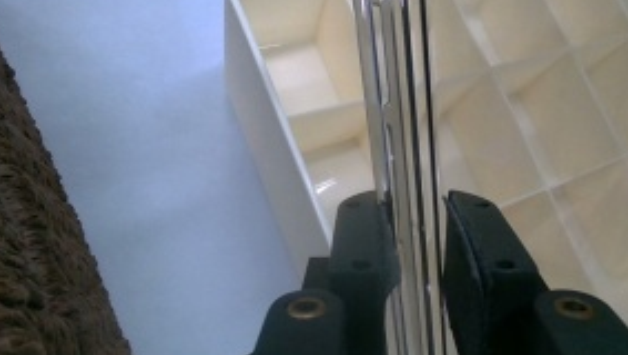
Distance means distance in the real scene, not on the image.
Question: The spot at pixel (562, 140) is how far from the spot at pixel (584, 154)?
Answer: 1.6 cm.

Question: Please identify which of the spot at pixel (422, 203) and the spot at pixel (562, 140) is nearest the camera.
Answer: The spot at pixel (422, 203).

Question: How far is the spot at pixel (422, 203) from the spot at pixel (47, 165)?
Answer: 16.0 cm.

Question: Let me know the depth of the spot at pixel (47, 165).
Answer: 19.6 cm.

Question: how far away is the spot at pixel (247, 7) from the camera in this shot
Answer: 22.0 cm.

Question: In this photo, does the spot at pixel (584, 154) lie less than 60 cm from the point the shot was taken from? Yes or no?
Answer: Yes.

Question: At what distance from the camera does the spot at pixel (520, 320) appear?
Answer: 7.3 cm.

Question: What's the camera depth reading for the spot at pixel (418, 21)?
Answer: 8.6 cm.

